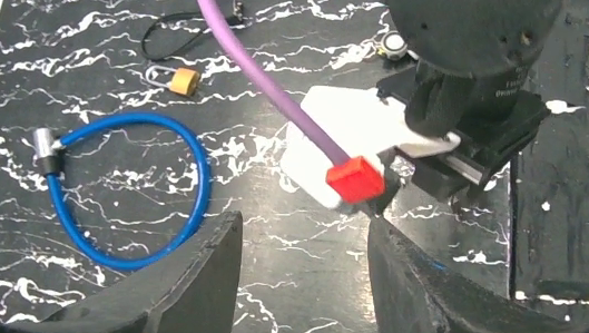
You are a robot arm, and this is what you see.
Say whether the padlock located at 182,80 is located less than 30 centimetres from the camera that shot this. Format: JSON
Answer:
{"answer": false}
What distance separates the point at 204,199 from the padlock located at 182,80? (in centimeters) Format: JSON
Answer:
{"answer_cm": 14.4}
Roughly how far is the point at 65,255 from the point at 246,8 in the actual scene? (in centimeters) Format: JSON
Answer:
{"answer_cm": 35.3}
